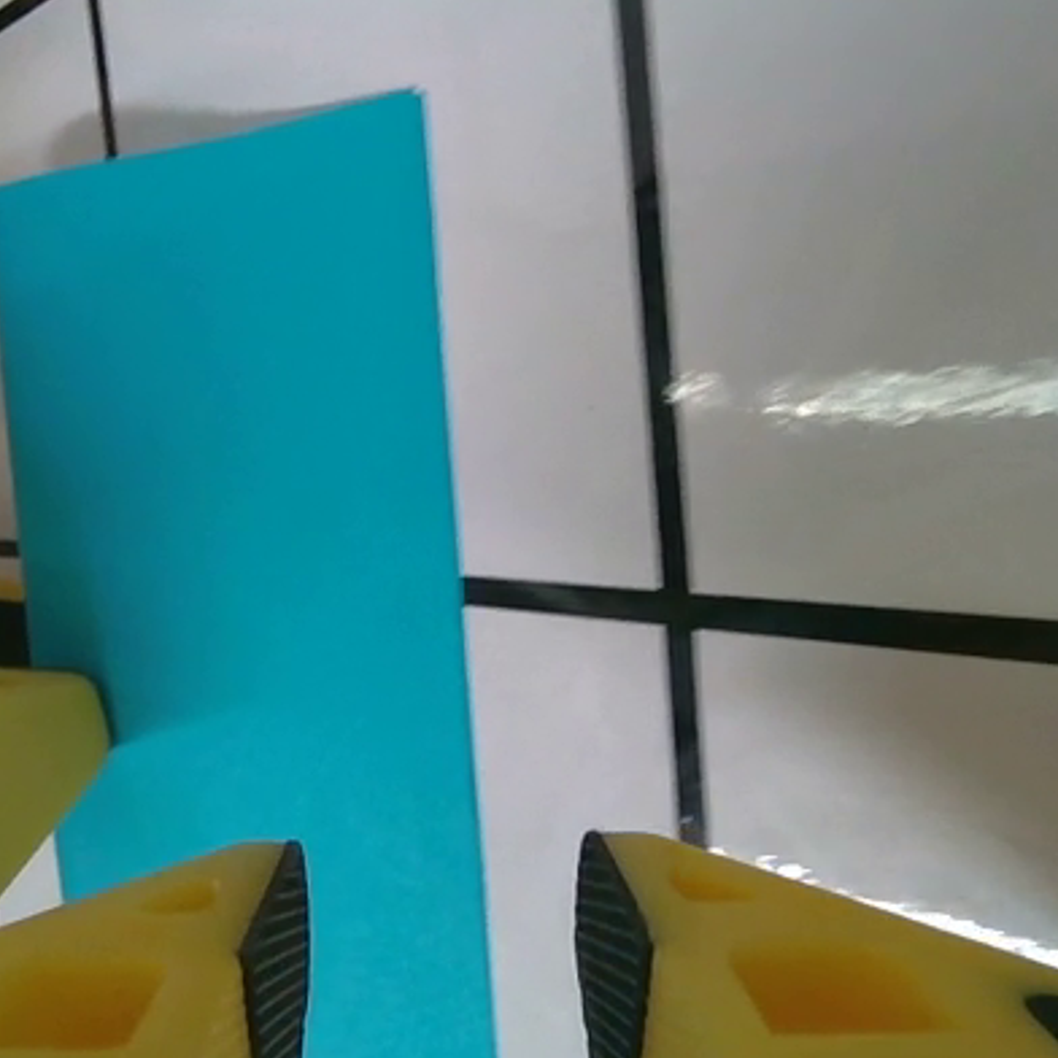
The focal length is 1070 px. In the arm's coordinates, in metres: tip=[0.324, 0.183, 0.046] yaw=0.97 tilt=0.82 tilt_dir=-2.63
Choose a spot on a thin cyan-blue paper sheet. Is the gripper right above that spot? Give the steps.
Thin cyan-blue paper sheet: pixel (219, 306)
Spot straight below the gripper: (667, 773)
Error right in the picture ≈ -0.069 m
Error up in the picture ≈ 0.055 m
Picture right, in the arm's axes = (cos(yaw), sin(yaw)) = (cos(0.97), sin(0.97)) = (0.565, 0.825)
Picture up, in the arm's axes = (-sin(yaw), cos(yaw)) = (-0.825, 0.565)
Move = error right · picture right + error up · picture up = -0.069 · (0.565, 0.825) + 0.055 · (-0.825, 0.565) = (-0.084, -0.026) m
New position = tip + move = (0.324, 0.183) + (-0.084, -0.026) = (0.240, 0.157) m
Length of the move = √((-0.084)² + (-0.026)²) = 0.088 m
Lined up (within 0.02 m)? 0.088 ≥ 0.02, so no
